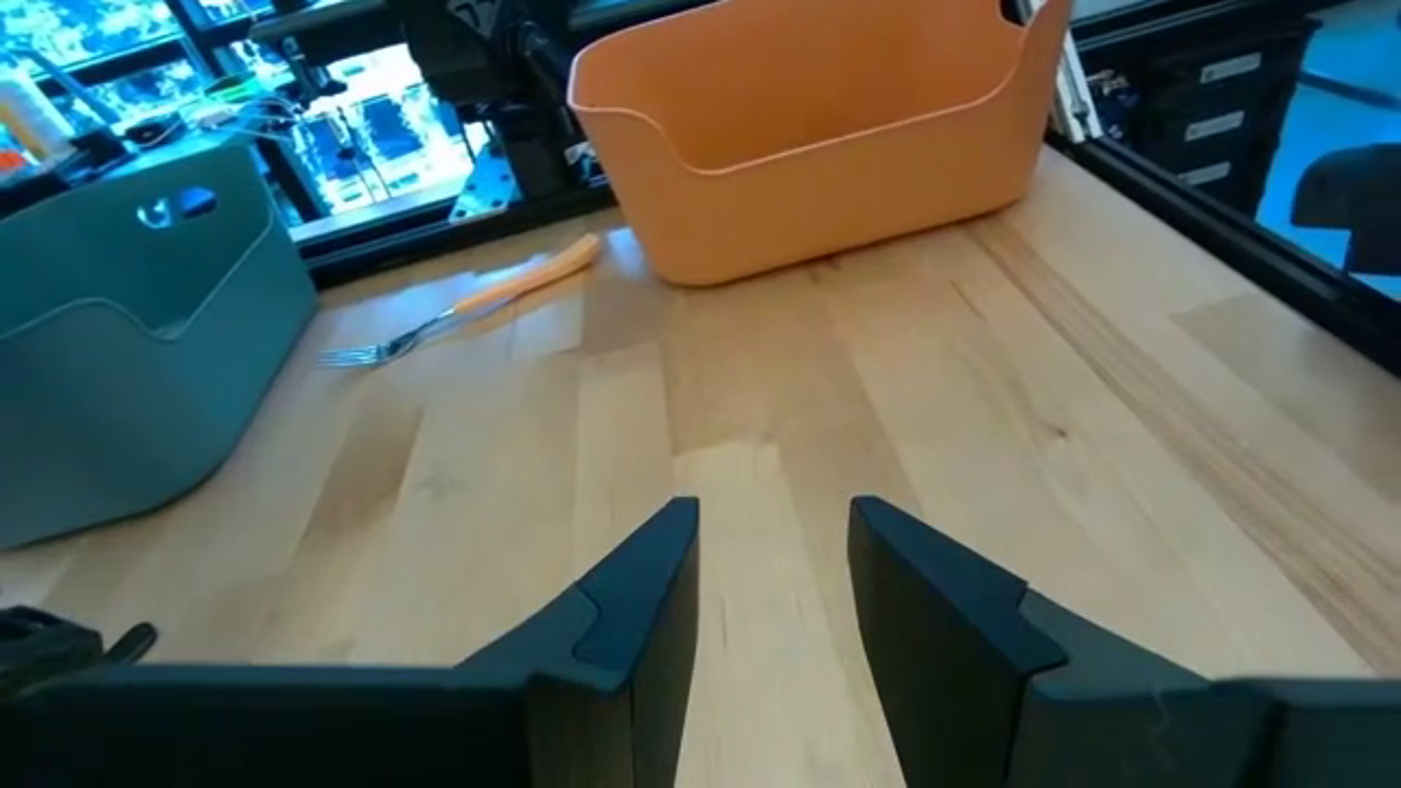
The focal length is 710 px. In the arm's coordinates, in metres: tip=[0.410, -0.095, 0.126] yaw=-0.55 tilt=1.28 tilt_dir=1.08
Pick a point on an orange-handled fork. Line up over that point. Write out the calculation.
Orange-handled fork: pixel (471, 303)
Where the gripper would land: below the picture
Error right in the picture: about -0.198 m
Error up in the picture: about 0.346 m
Picture right, in the arm's axes = (cos(yaw), sin(yaw)) = (cos(-0.55), sin(-0.55)) = (0.853, -0.523)
Picture up, in the arm's axes = (-sin(yaw), cos(yaw)) = (0.523, 0.853)
Move = error right * picture right + error up * picture up = -0.198 * (0.853, -0.523) + 0.346 * (0.523, 0.853) = (0.012, 0.399) m
New position = tip + move = (0.410, -0.095) + (0.012, 0.399) = (0.422, 0.304) m
Length of the move = sqrt(0.012^2 + 0.399^2) = 0.399 m
Lined up to begin with (within 0.02 m)? 0.399 >= 0.02, so no
